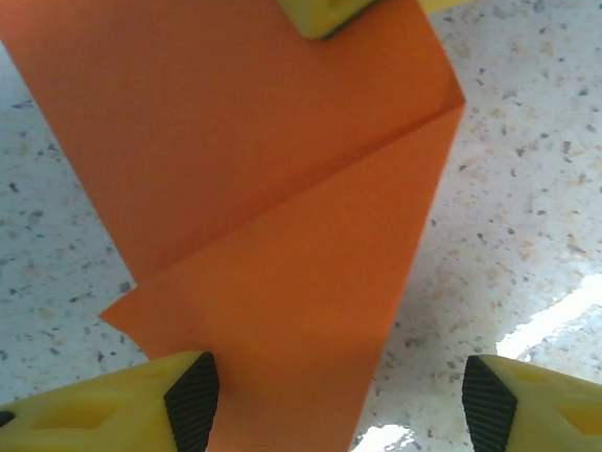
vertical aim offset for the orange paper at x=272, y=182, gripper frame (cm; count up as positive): 3.1
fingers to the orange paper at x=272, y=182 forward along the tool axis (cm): 4.0
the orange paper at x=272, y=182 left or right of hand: left
